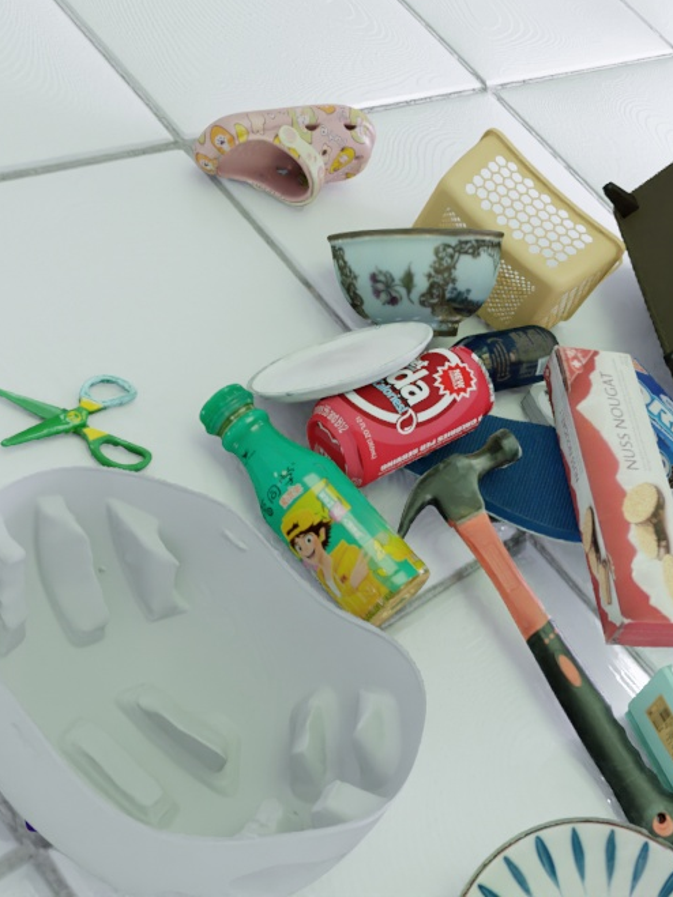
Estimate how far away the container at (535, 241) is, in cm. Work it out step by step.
Edge pixels: (440, 178), (581, 304)
Actual size ≈ 19.0 cm
Apparent size = √((581 − 440)² + (304 − 178)²) = 189 px
Focal length ≈ 1250 px
Depth = focal length × actual size / apparent size = 1250 × 19.0 / 189 = 125.7 cm
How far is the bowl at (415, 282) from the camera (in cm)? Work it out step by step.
Edge pixels: (330, 254), (501, 257)
Actual size ≈ 15.4 cm
Apparent size = √((501 − 330)² + (257 − 254)²) = 171 px
Depth = focal length × actual size / apparent size = 1250 × 15.4 / 171 = 112.6 cm
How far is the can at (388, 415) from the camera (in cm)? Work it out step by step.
Edge pixels: (313, 451), (482, 364)
Actual size ≈ 15.1 cm
Apparent size = √((482 − 313)² + (451 − 364)²) = 190 px
Depth = focal length × actual size / apparent size = 1250 × 15.1 / 190 = 99.3 cm
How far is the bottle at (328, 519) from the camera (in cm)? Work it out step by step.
Edge pixels: (212, 394), (402, 608)
Actual size ≈ 21.4 cm
Apparent size = √((402 − 212)² + (608 − 394)²) = 286 px
Depth = focal length × actual size / apparent size = 1250 × 21.4 / 286 = 93.5 cm
